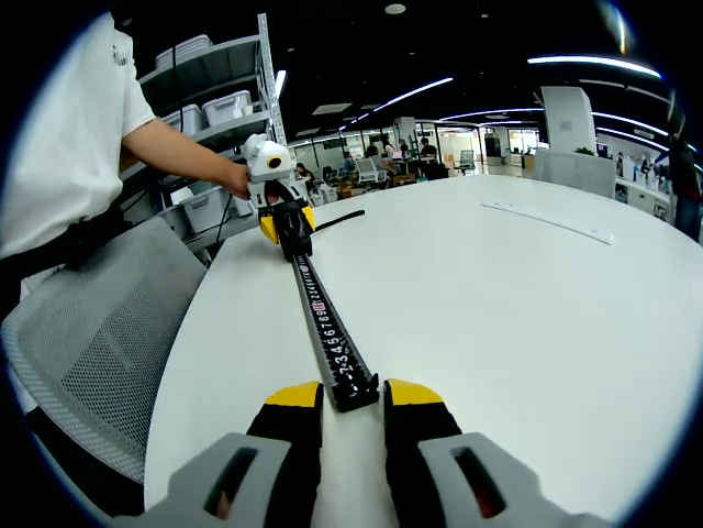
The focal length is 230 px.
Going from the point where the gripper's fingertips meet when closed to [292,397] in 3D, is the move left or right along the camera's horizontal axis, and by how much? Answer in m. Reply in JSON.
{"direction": "left", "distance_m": 0.031}

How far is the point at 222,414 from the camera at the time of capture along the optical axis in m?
0.12

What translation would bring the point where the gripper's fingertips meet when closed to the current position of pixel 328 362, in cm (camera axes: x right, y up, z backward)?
(-2.1, 0.6, -1.1)

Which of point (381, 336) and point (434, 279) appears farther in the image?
point (434, 279)

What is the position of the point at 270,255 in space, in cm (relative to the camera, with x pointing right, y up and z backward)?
(-14.9, 2.9, -38.9)

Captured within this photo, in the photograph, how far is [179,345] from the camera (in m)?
0.19

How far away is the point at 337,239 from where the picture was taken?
1.280ft

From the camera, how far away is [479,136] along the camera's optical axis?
16.076 feet

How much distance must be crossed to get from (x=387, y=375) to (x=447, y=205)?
0.45m

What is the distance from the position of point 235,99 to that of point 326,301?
1.43m

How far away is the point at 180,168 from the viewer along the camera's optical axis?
318 mm

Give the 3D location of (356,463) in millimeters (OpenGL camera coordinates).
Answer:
(0, -94, -86)

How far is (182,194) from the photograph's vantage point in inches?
88.65

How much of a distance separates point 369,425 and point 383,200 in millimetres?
599

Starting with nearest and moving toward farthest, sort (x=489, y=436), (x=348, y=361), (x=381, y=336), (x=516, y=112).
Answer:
1. (x=489, y=436)
2. (x=348, y=361)
3. (x=381, y=336)
4. (x=516, y=112)

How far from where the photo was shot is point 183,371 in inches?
6.15

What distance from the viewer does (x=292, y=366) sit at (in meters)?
0.15

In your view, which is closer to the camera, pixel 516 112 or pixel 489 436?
pixel 489 436

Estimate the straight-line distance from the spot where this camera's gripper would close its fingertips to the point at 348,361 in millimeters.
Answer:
15

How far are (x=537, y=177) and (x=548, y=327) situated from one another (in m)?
1.06

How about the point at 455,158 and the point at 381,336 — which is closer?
the point at 381,336

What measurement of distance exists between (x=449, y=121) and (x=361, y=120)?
244.8 cm

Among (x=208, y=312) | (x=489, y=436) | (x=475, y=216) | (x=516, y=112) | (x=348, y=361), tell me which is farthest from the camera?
(x=516, y=112)

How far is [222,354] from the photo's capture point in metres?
0.17

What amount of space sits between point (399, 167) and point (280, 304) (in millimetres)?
5315

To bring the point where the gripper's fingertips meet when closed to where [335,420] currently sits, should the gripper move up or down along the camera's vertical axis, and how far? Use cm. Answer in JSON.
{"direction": "down", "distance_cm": 2.1}

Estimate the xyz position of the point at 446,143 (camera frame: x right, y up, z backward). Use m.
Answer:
(2.389, 3.385, -5.099)
